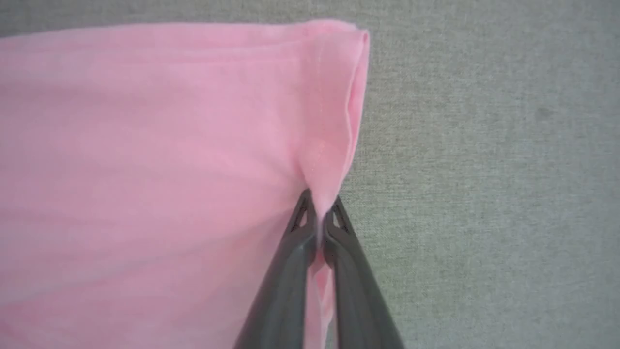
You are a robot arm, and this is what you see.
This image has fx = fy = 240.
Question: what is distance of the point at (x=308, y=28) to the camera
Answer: The distance from the camera to the point at (x=308, y=28) is 9.8 centimetres.

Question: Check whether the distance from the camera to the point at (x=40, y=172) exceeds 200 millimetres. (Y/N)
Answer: N

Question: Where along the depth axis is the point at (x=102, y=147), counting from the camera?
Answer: In camera coordinates, the point at (x=102, y=147) has a depth of 9.8 centimetres.

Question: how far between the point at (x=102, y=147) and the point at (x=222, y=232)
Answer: Going straight from the point at (x=102, y=147) to the point at (x=222, y=232) covers 6.1 centimetres.

